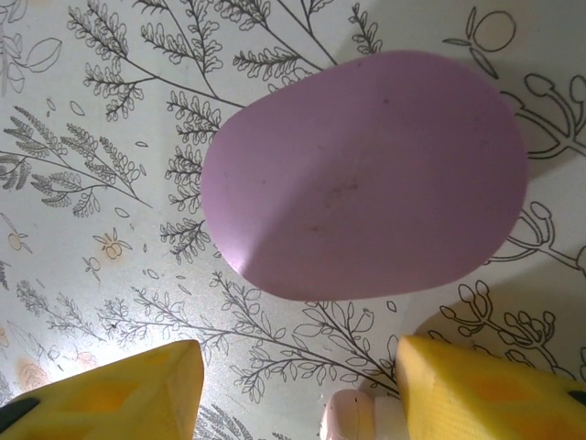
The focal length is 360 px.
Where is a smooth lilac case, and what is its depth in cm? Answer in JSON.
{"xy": [369, 181], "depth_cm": 5.6}
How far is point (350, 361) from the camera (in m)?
0.10
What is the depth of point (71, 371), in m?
0.17
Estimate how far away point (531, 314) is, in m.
0.08
